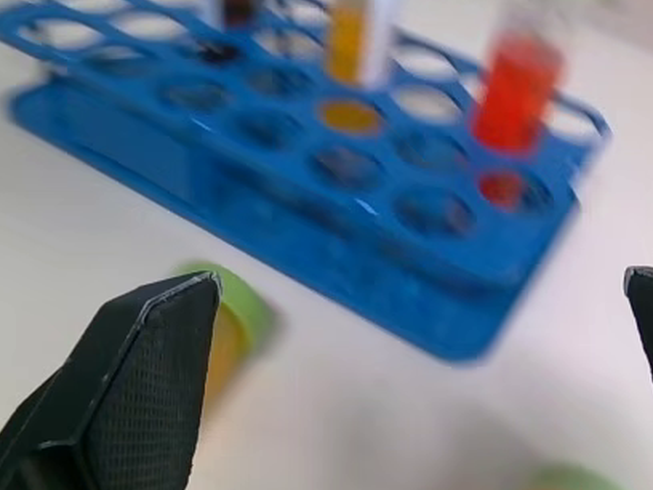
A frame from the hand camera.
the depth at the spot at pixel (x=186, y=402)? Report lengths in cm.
8.8 centimetres
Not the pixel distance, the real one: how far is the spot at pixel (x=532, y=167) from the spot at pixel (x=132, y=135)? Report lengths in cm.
15.7 centimetres
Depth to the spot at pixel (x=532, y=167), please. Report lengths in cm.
24.6 centimetres
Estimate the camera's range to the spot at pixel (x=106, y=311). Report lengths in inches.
3.1 inches
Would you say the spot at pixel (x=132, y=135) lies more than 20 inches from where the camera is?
no
